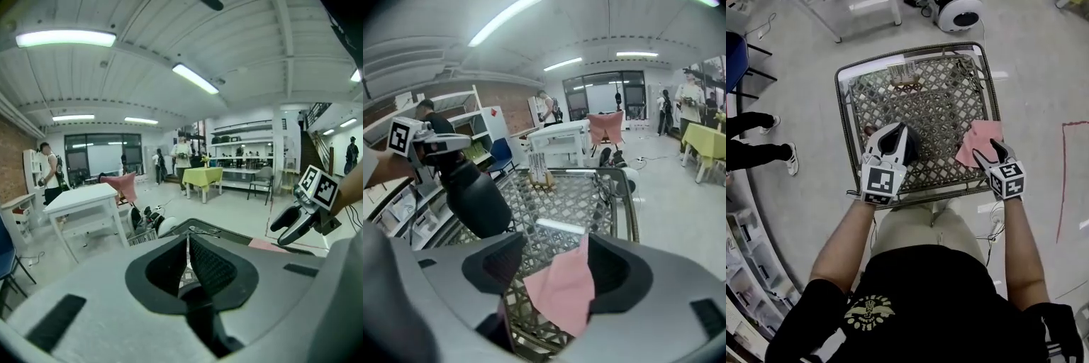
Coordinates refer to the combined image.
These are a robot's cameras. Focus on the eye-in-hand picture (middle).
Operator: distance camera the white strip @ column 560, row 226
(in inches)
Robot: 10.9 inches
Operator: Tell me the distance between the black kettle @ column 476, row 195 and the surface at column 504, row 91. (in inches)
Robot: 155.9 inches
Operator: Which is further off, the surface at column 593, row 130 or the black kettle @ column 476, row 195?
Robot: the surface at column 593, row 130
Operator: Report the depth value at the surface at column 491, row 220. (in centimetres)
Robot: 25.5 centimetres
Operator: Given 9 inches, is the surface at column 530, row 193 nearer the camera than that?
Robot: nope
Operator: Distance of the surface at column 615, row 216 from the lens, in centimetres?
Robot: 24.5 centimetres
